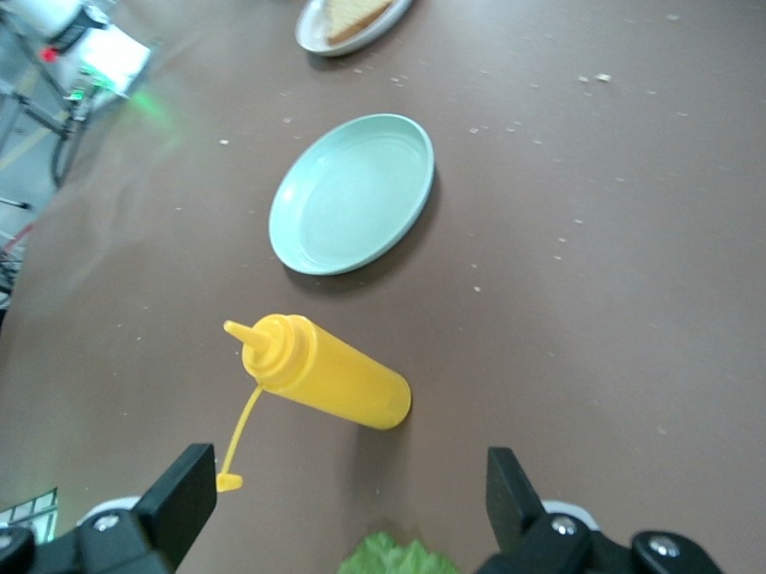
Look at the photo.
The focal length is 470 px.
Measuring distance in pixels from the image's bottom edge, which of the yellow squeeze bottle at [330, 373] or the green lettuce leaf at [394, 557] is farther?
the yellow squeeze bottle
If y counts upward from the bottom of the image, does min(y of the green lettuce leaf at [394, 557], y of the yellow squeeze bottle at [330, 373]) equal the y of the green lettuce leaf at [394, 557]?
yes
